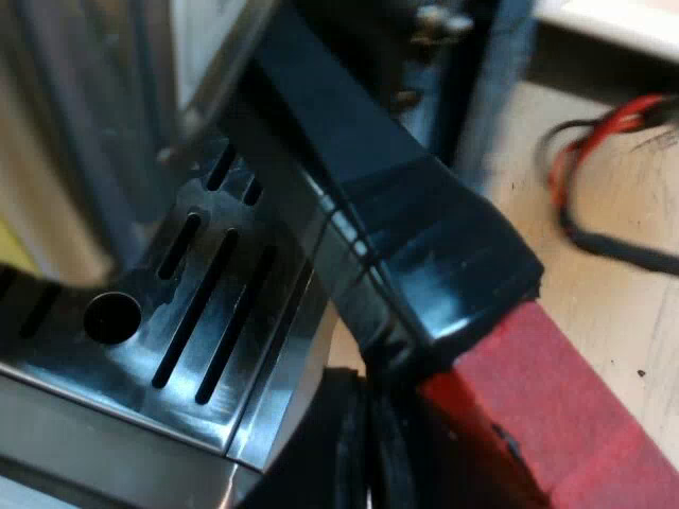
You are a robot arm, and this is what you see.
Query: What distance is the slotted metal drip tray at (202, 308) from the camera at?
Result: 23.3 centimetres
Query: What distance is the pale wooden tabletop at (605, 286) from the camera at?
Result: 33.8 centimetres
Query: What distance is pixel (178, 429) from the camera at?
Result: 21.3 centimetres
